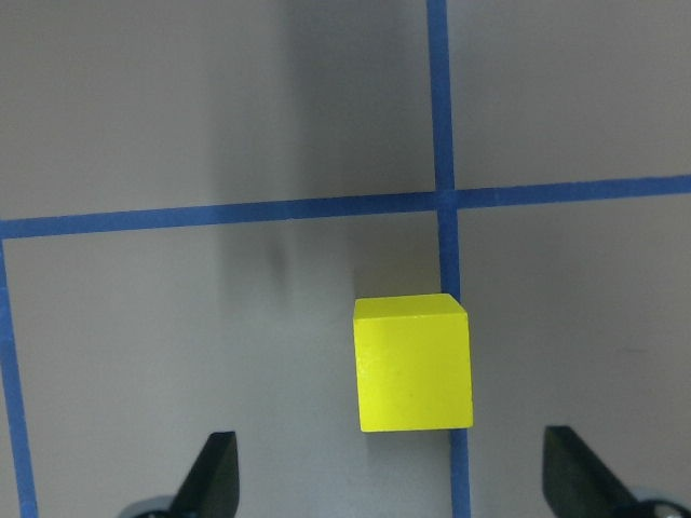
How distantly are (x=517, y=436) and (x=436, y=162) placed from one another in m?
0.152

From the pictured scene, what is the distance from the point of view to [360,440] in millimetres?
270

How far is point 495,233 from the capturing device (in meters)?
0.258

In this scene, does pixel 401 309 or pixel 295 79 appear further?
pixel 295 79

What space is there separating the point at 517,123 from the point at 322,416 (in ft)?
0.600

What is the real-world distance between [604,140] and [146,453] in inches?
11.48

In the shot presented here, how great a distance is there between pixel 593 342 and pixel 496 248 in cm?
7.2

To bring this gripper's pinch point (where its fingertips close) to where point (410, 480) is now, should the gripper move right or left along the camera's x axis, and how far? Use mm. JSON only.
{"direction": "right", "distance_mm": 21}

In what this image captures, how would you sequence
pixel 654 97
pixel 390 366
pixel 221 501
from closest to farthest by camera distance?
1. pixel 221 501
2. pixel 390 366
3. pixel 654 97

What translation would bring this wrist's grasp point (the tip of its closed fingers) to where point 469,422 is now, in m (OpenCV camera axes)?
(0.040, 0.013, 0.057)

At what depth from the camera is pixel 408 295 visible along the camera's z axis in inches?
10.31

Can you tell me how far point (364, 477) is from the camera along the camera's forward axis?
272 millimetres

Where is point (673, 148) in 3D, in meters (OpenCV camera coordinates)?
(0.164, -0.057, 0.253)

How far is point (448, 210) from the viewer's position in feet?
0.844

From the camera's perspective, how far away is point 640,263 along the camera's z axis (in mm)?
258

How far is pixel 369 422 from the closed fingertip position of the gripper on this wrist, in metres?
0.059

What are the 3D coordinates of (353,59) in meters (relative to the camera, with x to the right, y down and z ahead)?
(0.003, -0.101, 0.251)

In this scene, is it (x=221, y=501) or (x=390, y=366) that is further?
(x=390, y=366)

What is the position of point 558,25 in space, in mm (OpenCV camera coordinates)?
(104, -117, 248)

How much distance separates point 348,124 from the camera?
0.254 meters

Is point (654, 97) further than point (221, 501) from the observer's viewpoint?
Yes

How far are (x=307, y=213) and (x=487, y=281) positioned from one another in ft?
0.328

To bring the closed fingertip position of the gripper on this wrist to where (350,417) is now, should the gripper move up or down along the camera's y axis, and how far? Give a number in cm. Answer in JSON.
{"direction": "down", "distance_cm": 2.6}

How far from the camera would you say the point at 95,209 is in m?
0.260

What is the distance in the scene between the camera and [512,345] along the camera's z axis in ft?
0.863

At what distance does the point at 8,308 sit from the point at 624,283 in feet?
1.063

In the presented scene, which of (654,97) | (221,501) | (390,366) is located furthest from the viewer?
(654,97)
